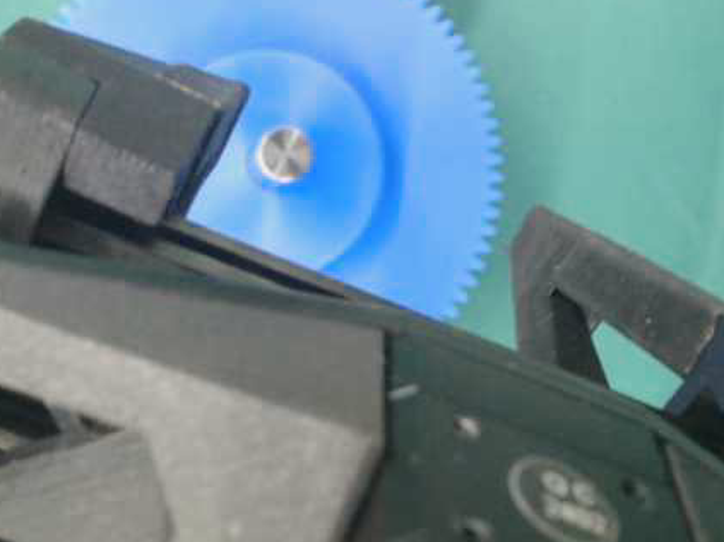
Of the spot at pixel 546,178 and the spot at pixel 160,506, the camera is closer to the spot at pixel 160,506.
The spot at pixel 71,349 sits 9.1 centimeters from the camera.
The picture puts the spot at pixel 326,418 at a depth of 8.9 centimeters.
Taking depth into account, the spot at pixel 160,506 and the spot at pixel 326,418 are 1.6 centimeters apart.
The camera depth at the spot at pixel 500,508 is 8.5 centimeters.
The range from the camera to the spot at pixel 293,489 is 8.7 centimeters.
